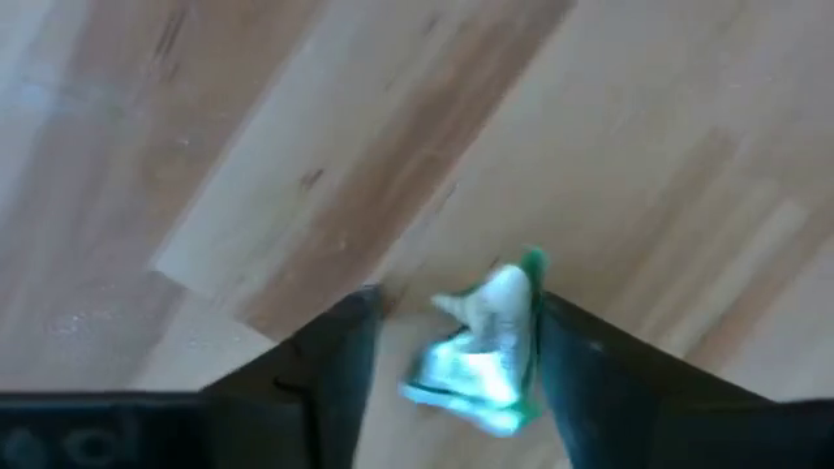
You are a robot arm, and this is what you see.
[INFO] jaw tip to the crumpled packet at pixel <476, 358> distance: 13 mm
